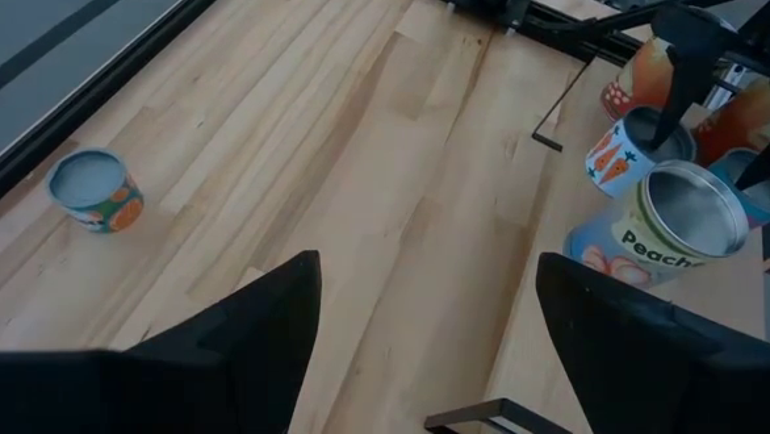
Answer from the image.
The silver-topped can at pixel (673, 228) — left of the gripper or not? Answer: No.
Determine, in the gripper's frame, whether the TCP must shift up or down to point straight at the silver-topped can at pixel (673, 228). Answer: Down.
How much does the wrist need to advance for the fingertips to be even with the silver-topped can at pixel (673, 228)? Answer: Roughly 145 mm.
